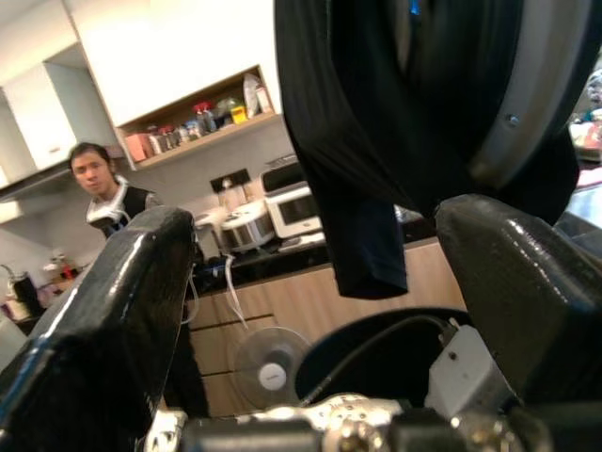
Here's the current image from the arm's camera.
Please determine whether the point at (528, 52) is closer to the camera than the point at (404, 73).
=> yes
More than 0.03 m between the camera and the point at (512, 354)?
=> yes
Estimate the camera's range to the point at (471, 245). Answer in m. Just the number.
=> 0.085
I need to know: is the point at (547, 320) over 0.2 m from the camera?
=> no
